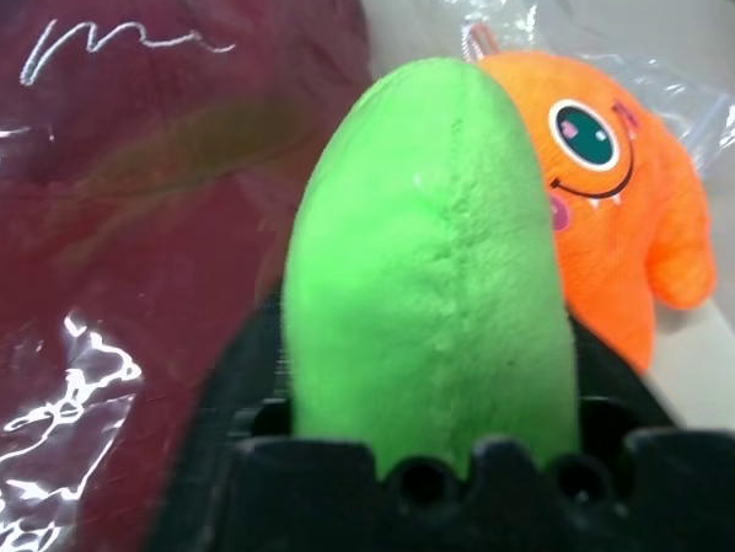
Give me the difference in range between pixel (573,98) and the green plush toy seen at (428,258), the first being farther. 8.4 cm
Give me the difference in range between pixel (695,291) and pixel (434,128), the first being farther. 9.6 cm
Give me the difference in range between pixel (668,183) and pixel (440,64), the first being farther. 8.0 cm
Give me the difference in range between pixel (695,209) and pixel (309,395), the first being farther. 9.8 cm
Estimate the distance that separates the green plush toy seen at (428,258) and pixel (573,98). 11.2 cm
Estimate the real-world distance between pixel (668,183) and pixel (695,291). 3.9 cm
